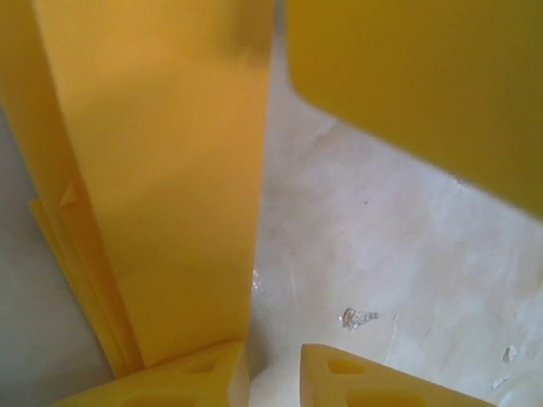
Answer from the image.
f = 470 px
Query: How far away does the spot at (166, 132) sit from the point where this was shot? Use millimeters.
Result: approximately 59 millimeters
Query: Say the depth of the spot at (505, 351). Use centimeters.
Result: approximately 16.0 centimeters
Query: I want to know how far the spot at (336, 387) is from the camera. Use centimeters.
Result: approximately 7.2 centimeters
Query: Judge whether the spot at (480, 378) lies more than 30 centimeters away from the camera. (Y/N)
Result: N
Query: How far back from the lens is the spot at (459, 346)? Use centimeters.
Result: approximately 14.3 centimeters
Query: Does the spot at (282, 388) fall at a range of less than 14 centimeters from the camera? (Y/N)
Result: Y
